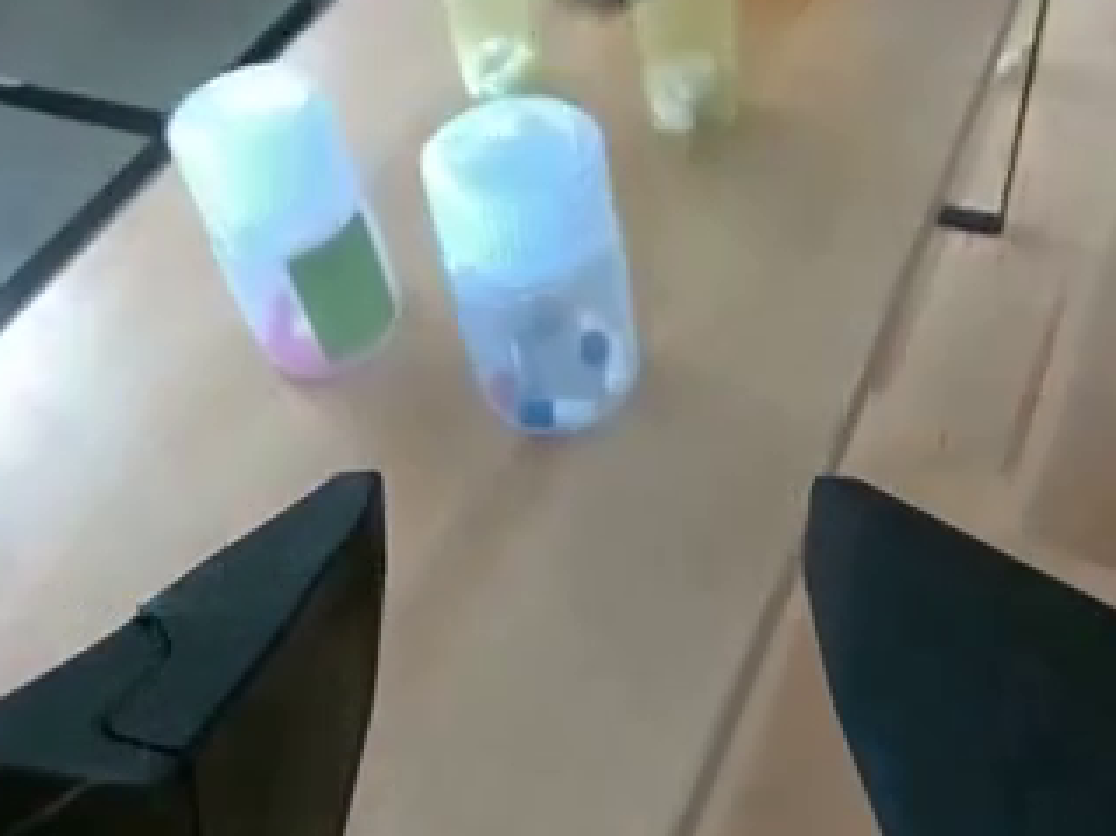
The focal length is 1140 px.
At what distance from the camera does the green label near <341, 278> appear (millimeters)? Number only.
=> 230
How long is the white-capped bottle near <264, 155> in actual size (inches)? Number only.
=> 2.5
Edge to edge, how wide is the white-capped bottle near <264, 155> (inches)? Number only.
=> 1.2
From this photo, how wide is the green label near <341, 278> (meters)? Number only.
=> 0.018
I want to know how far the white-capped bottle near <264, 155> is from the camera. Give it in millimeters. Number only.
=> 208
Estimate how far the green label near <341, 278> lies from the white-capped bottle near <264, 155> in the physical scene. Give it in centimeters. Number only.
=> 3.3
